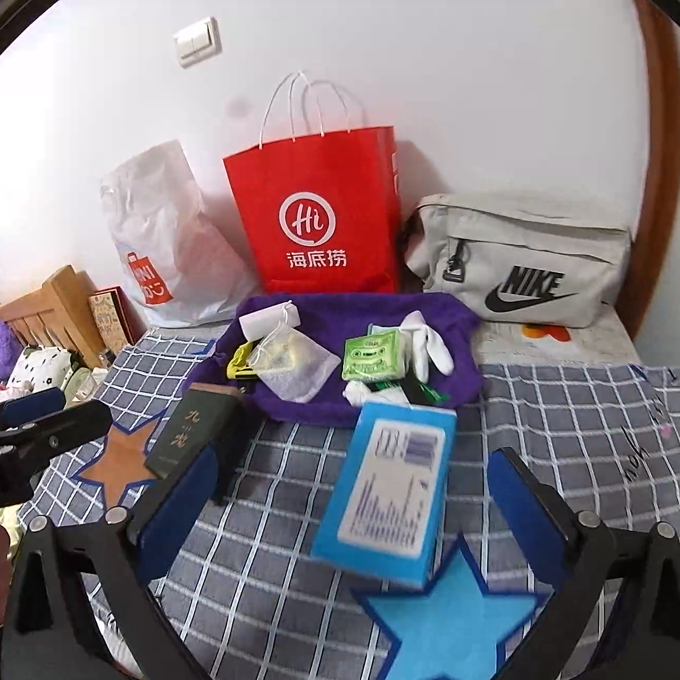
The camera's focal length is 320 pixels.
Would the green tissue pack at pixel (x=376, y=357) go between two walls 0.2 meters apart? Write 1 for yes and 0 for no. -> 1
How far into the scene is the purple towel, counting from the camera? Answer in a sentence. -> I'd say 0.490 meters.
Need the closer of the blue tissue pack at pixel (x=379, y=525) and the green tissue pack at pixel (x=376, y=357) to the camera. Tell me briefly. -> The blue tissue pack.
